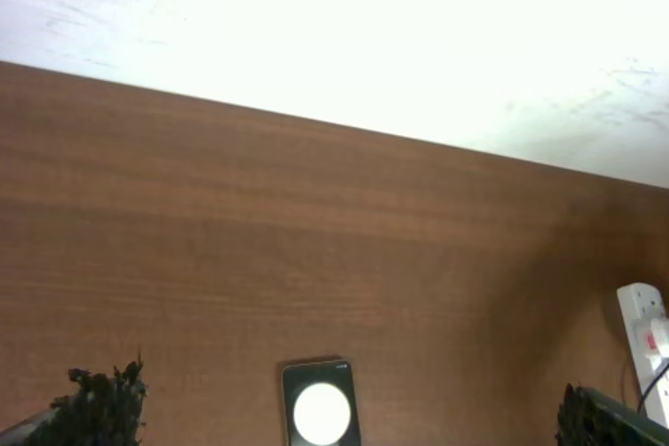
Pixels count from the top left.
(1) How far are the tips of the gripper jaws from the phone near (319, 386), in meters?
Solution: 0.366m
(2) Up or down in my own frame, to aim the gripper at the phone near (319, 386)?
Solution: down
